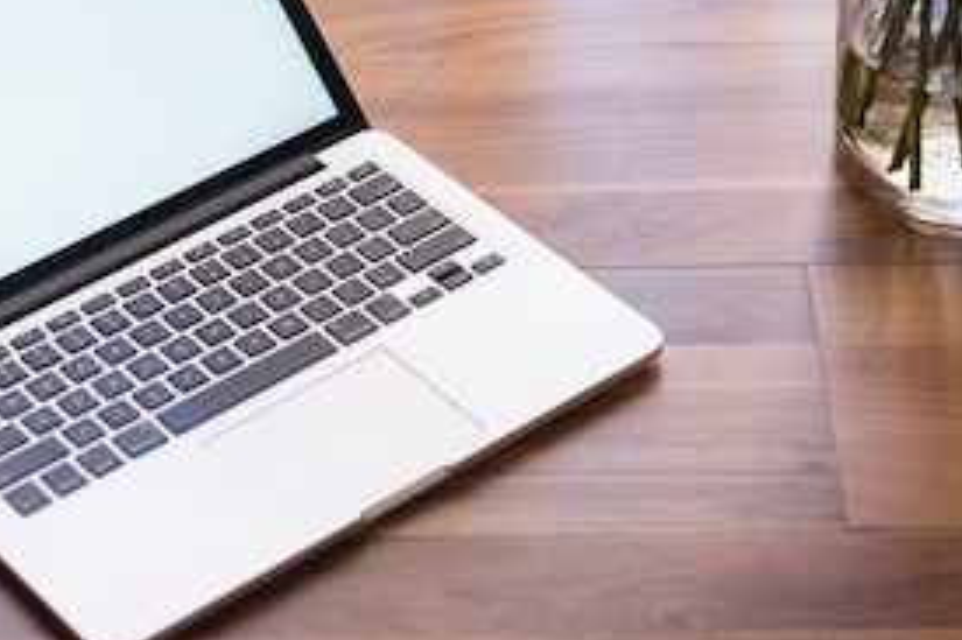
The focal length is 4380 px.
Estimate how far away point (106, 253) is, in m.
2.123
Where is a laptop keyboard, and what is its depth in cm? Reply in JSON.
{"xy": [197, 333], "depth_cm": 208.2}
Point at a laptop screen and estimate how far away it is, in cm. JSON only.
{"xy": [5, 71], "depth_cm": 213.8}
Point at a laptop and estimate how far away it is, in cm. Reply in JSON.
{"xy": [117, 218], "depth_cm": 213.5}
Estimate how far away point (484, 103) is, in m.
2.300
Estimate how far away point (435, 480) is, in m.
2.012
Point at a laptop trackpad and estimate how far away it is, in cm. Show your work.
Pixel: (348, 442)
Opposite edges: (218, 466), (474, 417)
Span in the image = sqrt((474 - 218)^2 + (466 - 417)^2) = 261 px
Real span ≈ 12.0 cm
Depth = focal length * real span / span in the image = 4380 * 12.0 / 261 = 201.4 cm
